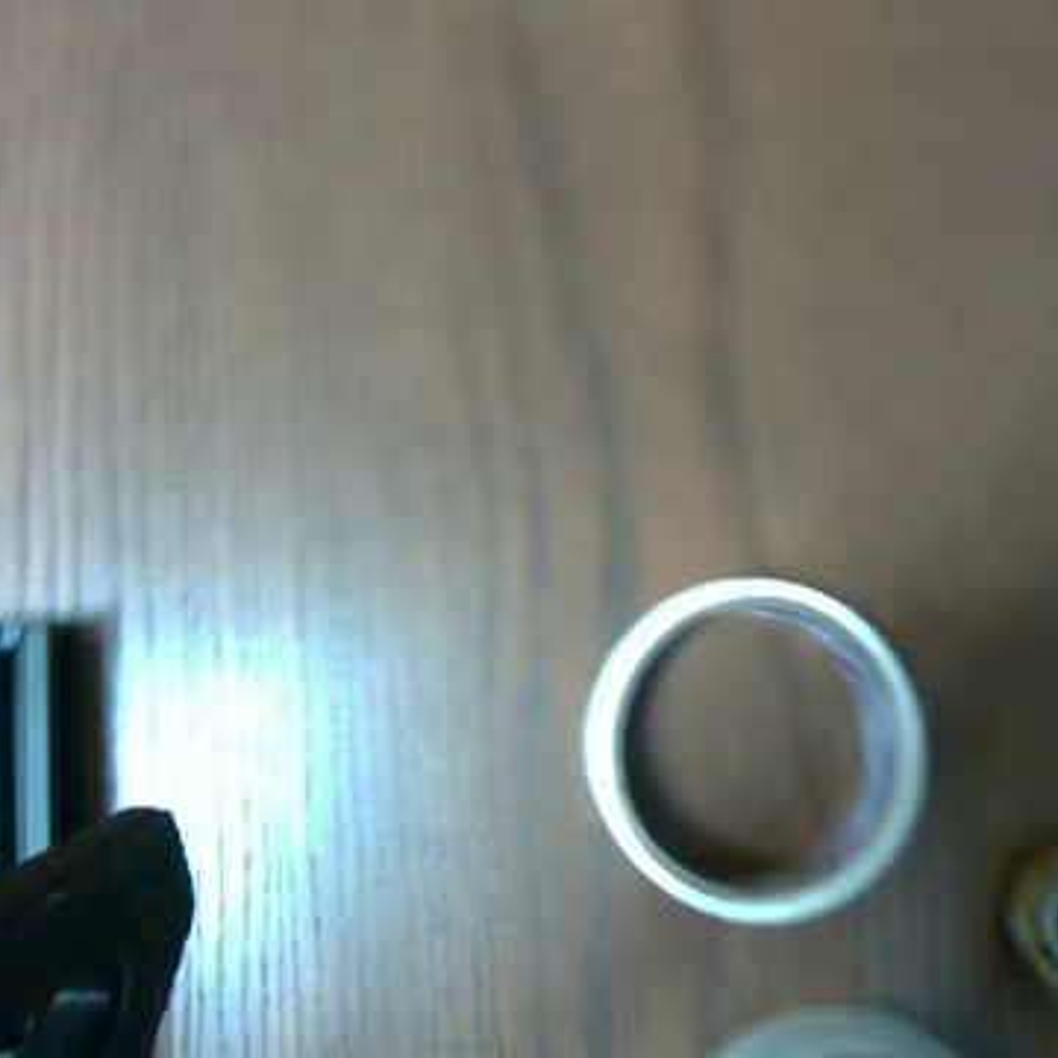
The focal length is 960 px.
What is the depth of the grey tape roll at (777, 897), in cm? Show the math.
Actual size ≈ 9.5 cm
Edges: (634, 626), (881, 874)
Size in the image = √((881 - 634)² + (874 - 626)²) = 350 px
Distance = focal length × actual size / size in the image = 960 × 9.5 / 350 = 26.1 cm
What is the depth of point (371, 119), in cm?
30.3
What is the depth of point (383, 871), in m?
0.27
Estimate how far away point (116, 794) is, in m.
0.26
